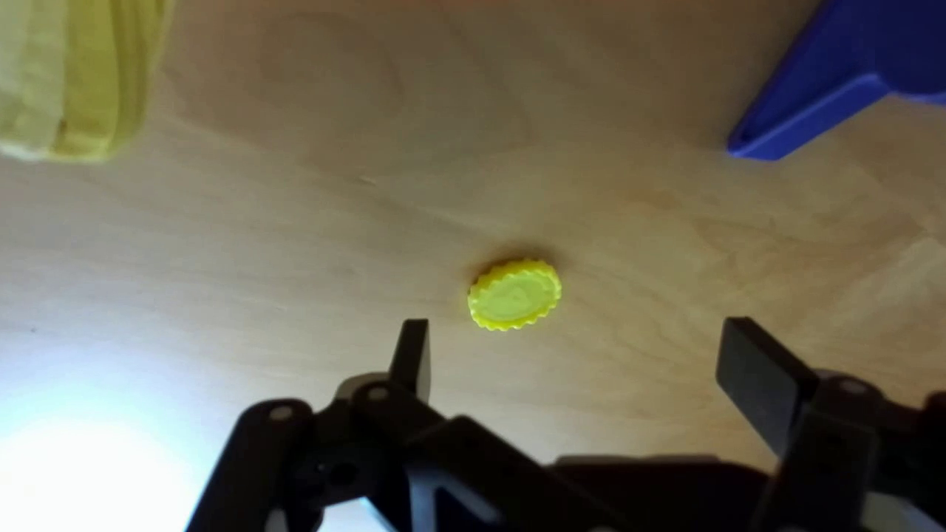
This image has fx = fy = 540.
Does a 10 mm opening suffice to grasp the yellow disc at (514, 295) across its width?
no
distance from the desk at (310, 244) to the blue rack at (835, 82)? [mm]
roughly 135 mm
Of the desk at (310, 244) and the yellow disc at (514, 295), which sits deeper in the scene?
the yellow disc
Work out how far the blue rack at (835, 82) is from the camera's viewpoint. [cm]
roughly 12.7 cm
